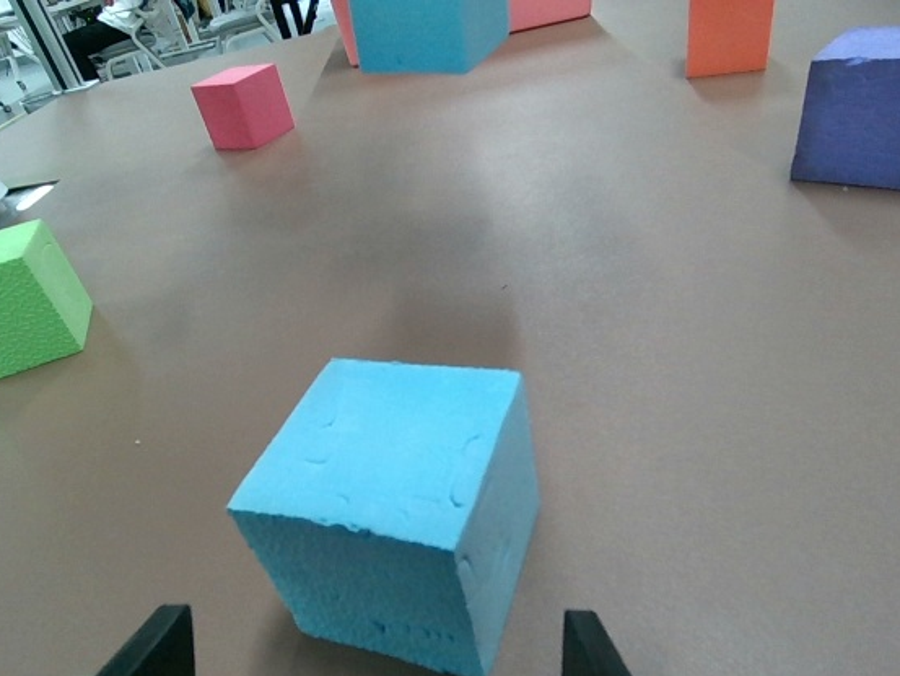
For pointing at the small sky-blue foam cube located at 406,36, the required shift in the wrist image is up.
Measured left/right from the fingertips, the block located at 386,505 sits 0.2 cm to the right.
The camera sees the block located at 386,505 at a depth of 14.2 cm.
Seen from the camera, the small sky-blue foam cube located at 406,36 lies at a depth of 29.6 cm.
